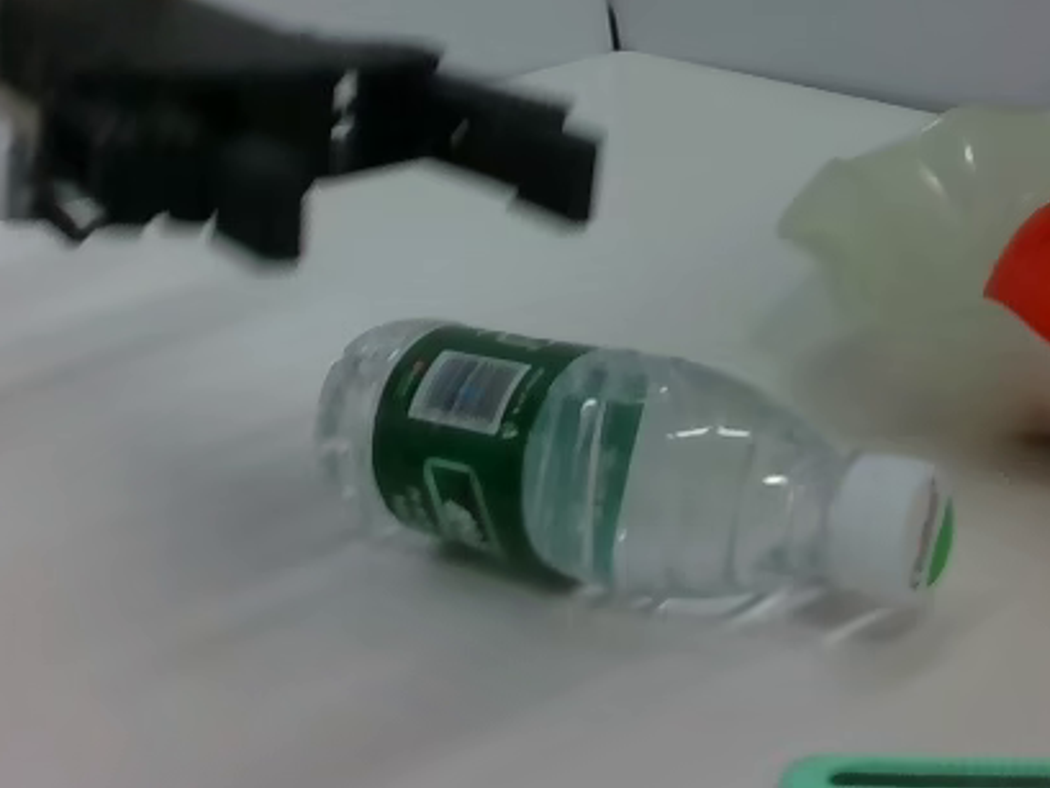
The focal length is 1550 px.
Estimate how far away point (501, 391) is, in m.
0.406
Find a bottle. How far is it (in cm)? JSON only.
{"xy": [612, 468], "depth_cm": 38.2}
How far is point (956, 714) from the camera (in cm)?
33.9
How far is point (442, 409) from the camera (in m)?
0.414
